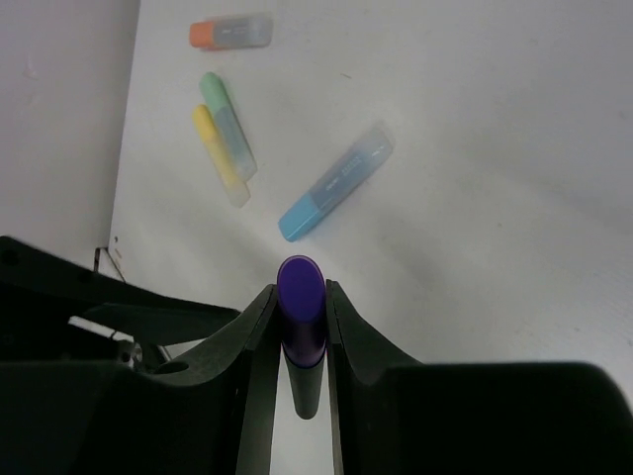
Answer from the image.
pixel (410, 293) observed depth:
0.26 m
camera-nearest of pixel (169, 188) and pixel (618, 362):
Pixel (618, 362)
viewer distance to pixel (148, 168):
0.54 m
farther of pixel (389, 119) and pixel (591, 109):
Pixel (389, 119)
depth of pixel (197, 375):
0.06 m
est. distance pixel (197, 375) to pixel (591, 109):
0.21 m
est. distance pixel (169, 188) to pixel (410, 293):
0.36 m
